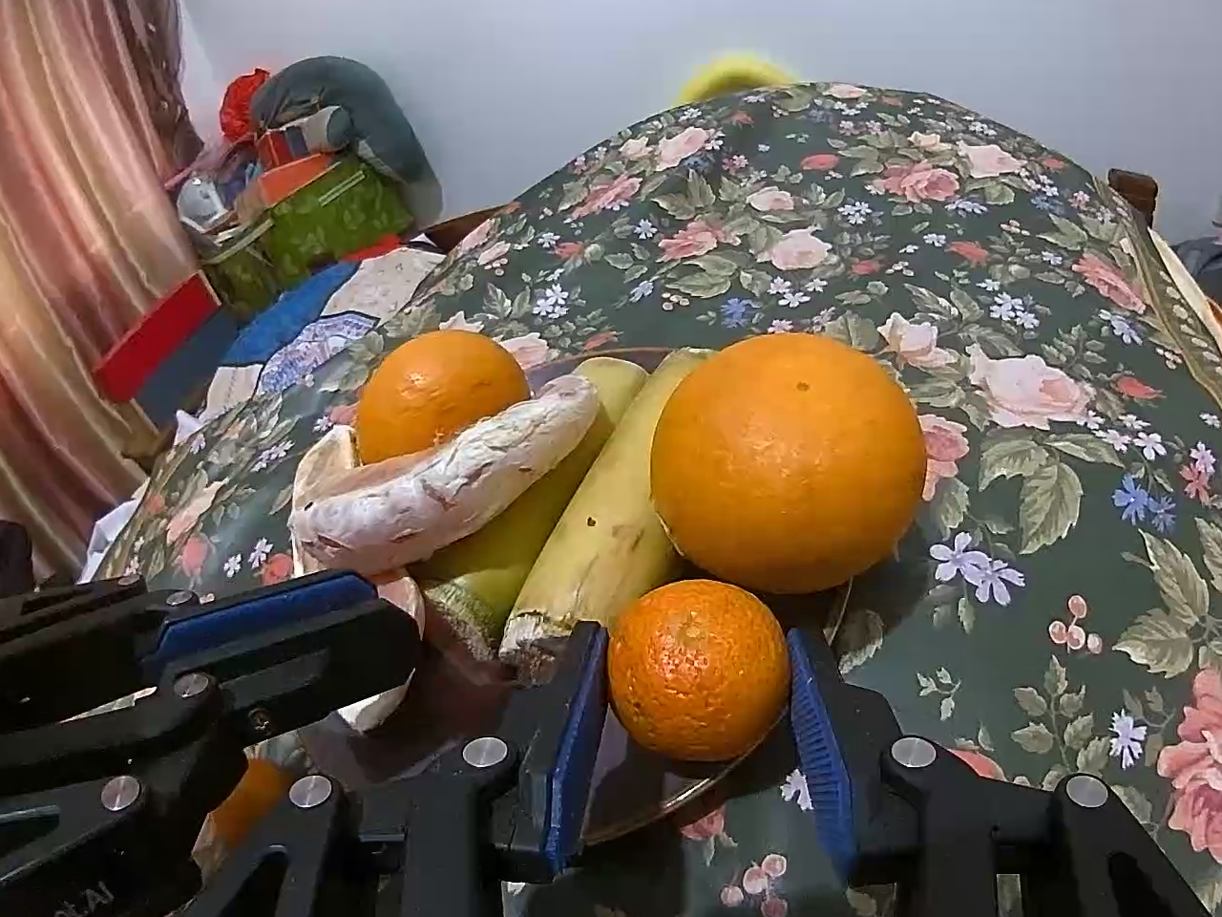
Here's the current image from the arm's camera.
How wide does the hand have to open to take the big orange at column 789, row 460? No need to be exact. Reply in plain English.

Best guess: 0.06 m.

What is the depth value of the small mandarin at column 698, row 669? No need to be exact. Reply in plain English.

Somewhere near 0.10 m.

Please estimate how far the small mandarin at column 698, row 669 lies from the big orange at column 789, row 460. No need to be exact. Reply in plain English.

Straight line: 0.04 m.

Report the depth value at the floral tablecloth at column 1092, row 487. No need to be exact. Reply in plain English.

0.16 m from the camera.

